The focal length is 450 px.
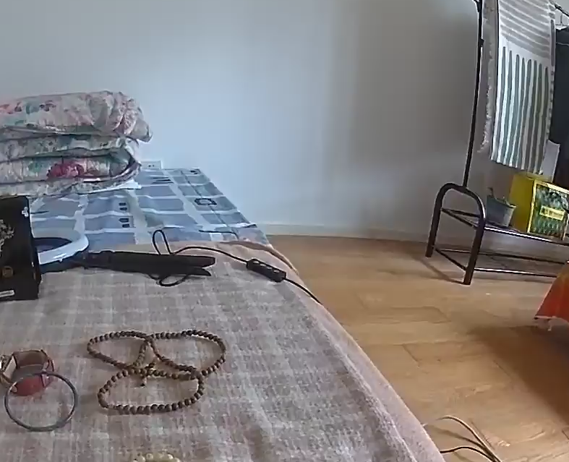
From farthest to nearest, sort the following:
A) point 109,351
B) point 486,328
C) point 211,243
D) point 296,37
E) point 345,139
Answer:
point 345,139
point 296,37
point 486,328
point 211,243
point 109,351

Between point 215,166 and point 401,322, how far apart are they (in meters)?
1.00

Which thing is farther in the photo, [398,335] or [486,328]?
[486,328]

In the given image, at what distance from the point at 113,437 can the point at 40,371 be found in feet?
0.35

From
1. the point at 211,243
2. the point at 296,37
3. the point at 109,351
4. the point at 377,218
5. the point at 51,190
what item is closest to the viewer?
the point at 109,351

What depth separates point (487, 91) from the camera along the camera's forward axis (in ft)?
5.83

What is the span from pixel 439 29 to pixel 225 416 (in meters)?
2.26

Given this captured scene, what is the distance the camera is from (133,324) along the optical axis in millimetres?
512

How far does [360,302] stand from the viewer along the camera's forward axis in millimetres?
1478

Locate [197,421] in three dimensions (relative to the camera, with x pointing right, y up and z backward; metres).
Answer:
(-0.074, -0.166, -0.360)

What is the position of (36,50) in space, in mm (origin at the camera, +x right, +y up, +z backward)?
(-907, 791, -1496)

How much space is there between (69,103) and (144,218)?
1.616 feet

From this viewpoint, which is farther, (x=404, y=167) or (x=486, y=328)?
(x=404, y=167)

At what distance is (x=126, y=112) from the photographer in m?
1.26

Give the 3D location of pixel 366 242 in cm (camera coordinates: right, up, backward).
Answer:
(39.7, -4.3, -215.6)

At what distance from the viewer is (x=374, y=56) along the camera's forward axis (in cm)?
198.4

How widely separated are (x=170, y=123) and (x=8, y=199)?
1314 mm

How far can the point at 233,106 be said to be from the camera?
1848 mm

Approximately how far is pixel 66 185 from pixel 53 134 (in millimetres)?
170

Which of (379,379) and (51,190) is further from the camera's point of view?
(51,190)

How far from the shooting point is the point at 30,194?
1.21 meters

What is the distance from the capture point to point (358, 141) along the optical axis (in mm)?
2076

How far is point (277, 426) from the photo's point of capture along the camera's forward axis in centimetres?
36.9
